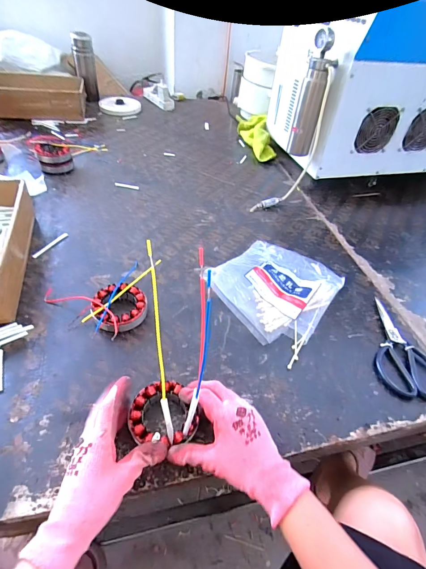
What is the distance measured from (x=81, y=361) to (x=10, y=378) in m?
0.092

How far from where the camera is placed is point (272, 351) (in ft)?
1.647

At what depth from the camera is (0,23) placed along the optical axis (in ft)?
4.703

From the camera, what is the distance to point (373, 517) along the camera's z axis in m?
0.346

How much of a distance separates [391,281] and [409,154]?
1.560 feet

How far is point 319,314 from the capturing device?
56.2 cm

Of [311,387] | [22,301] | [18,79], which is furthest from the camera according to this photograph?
[18,79]

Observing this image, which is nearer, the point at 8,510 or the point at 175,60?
the point at 8,510

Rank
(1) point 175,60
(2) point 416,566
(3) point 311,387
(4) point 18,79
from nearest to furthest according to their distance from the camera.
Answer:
(2) point 416,566, (3) point 311,387, (4) point 18,79, (1) point 175,60

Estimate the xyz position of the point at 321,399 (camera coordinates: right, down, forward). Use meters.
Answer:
(0.157, 0.167, 0.450)

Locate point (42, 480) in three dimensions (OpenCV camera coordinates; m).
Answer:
(-0.192, 0.220, 0.349)

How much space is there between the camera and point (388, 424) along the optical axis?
0.435 meters

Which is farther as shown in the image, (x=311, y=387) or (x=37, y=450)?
(x=311, y=387)

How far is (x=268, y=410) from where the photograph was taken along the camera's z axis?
43.5 centimetres

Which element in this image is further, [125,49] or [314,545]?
[125,49]

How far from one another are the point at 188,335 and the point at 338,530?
0.309 metres

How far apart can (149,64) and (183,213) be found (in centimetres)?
142.6

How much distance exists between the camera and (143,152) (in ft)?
3.255

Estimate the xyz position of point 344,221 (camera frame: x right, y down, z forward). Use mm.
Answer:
(340, -161, 803)

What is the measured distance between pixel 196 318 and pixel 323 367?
0.220m

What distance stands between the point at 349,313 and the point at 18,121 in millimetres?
1169

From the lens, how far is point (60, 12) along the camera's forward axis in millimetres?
1507

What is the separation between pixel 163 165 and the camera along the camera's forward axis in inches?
36.83
